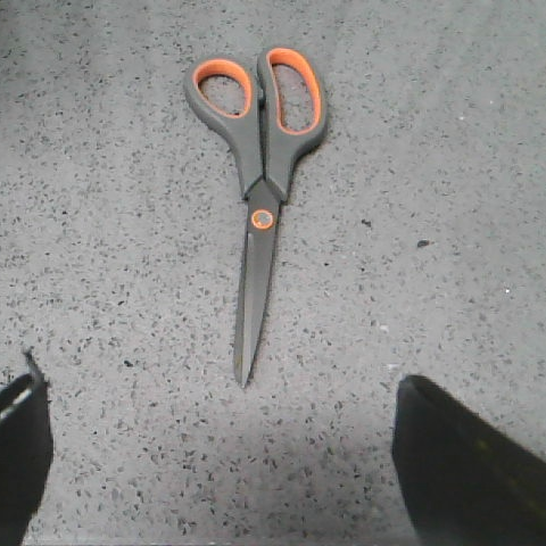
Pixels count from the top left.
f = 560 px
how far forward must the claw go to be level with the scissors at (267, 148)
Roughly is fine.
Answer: Around 19 cm to go.
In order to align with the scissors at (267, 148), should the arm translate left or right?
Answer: Pretty sure it's right.
